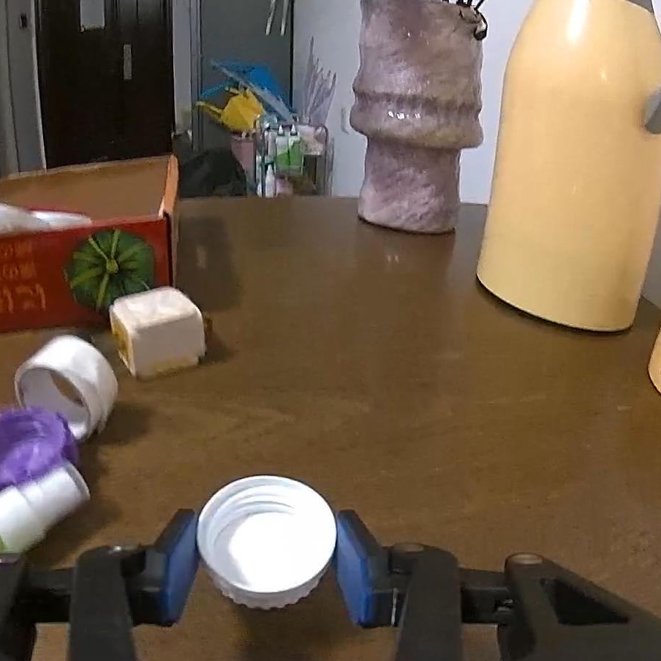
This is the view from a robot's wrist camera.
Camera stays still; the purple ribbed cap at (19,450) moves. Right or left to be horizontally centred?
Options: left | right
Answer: right
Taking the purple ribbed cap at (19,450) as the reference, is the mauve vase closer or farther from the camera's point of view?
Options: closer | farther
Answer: farther
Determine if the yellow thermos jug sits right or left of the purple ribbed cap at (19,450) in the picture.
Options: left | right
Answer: right
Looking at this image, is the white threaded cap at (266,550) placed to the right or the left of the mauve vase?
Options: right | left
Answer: left
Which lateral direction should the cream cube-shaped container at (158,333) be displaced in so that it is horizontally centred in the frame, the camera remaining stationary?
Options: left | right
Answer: right
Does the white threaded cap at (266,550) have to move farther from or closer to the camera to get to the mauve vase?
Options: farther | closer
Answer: farther
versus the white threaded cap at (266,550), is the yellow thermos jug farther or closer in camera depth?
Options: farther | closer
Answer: farther
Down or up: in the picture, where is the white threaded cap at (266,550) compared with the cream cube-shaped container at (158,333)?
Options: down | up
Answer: down
